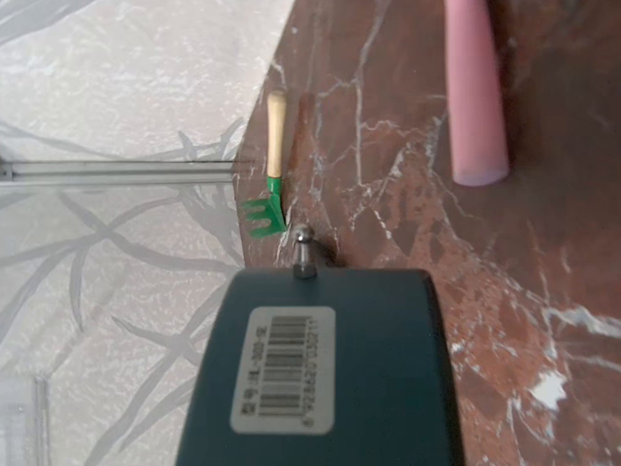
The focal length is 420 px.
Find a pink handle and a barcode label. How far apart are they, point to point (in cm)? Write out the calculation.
Pink handle: pixel (474, 90), depth ≈ 20.3 cm
Barcode label: pixel (286, 369), depth ≈ 8.5 cm
Offset across the image ≈ 13.0 cm
Depth offset = 20.3 - 8.5 = 11.8 cm
Distance = √(offset across the image² + depth offset²) = √(13.0² + 11.8²) = 17.6 cm
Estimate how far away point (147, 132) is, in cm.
66.6
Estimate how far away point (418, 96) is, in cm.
26.9
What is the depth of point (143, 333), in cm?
71.7
